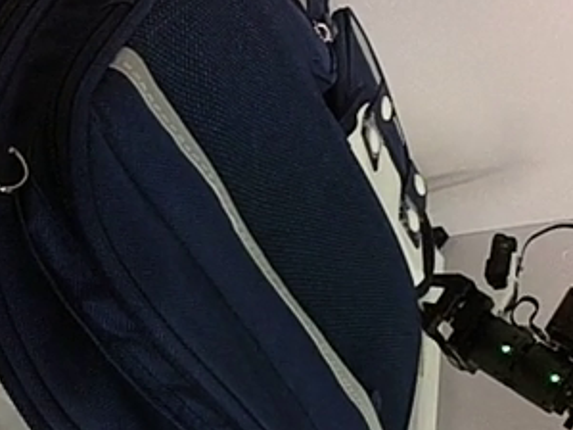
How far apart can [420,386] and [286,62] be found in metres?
0.575

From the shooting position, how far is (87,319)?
17.1 centimetres

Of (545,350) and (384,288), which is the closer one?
(384,288)

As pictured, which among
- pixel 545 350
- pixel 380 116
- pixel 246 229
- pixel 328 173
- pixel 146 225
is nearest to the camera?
pixel 146 225

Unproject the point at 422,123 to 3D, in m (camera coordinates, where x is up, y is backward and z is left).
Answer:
(0.102, -0.711, -0.150)

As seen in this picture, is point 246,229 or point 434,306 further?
point 434,306

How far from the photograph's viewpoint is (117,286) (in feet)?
0.538

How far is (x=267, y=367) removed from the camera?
20.7 cm

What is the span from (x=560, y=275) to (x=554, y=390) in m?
0.293

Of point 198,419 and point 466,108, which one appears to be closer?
point 198,419

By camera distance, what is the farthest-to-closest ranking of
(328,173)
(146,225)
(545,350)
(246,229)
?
(545,350), (328,173), (246,229), (146,225)

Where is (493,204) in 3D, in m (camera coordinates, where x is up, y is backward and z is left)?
(0.018, -0.840, -0.274)

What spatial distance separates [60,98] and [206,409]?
0.334 feet

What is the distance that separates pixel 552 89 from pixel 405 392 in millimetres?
442

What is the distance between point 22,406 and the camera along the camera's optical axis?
15.6 cm

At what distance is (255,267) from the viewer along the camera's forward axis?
210 mm

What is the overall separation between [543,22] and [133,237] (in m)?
0.501

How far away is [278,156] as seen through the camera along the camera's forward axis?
0.233 meters

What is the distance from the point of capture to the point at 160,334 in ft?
0.565

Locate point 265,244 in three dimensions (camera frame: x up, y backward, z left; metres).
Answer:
(-0.010, -0.216, 0.007)

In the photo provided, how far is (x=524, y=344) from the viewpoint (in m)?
0.595

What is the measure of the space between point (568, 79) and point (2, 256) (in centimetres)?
59.3

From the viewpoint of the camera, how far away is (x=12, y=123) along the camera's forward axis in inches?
6.66
